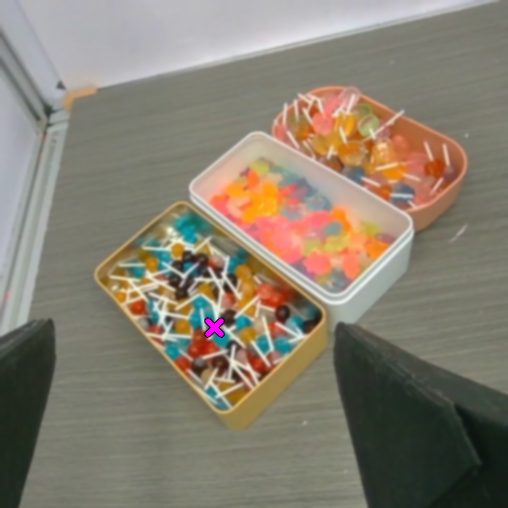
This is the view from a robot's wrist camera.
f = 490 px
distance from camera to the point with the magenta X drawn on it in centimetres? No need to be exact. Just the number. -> 43
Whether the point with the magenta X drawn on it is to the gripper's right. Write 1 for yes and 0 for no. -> 1
